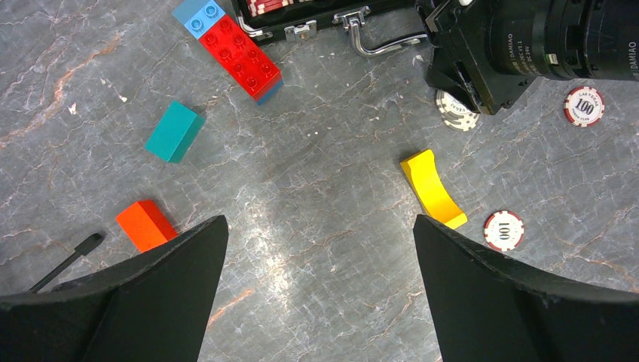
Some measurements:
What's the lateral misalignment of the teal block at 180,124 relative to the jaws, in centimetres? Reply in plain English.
The TCP must translate sideways to align with the teal block at 180,124, by 12.4 centimetres left.
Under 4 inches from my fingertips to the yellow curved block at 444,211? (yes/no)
No.
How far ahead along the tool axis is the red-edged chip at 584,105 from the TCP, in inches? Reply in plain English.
The gripper's remaining advance to be level with the red-edged chip at 584,105 is 7.2 inches.
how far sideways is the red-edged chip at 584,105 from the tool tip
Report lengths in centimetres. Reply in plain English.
I need to move sideways to line up with the red-edged chip at 584,105, and the move is 26.2 centimetres right.
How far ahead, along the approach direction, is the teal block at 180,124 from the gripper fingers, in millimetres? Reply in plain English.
The forward distance from the fingertips along the gripper's pointing direction to the teal block at 180,124 is 141 millimetres.
